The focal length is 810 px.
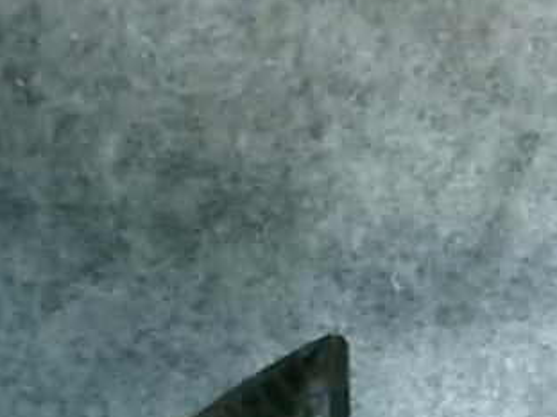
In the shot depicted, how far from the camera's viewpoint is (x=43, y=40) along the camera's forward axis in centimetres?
13.4

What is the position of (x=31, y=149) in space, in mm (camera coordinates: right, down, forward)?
(-38, -9, 133)

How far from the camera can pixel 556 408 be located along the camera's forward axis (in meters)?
0.136

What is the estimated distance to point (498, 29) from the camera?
0.138 metres

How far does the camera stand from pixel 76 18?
13.5 centimetres

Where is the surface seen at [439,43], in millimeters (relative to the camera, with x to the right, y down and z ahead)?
(28, -29, 137)

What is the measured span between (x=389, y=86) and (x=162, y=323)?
54 mm

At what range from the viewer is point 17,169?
0.437 feet

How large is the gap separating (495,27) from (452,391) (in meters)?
0.064

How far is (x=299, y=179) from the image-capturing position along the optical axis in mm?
135

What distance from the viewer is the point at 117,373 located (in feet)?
0.435

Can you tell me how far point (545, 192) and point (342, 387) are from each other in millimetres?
51

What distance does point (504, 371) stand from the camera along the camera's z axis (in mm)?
135

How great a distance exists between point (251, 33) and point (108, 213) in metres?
0.037

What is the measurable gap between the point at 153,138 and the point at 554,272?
0.235 ft

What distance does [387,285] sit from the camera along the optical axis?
0.443 feet

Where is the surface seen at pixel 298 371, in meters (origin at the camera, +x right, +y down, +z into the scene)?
(0.003, 0.023, 0.114)

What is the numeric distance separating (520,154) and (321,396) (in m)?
0.058
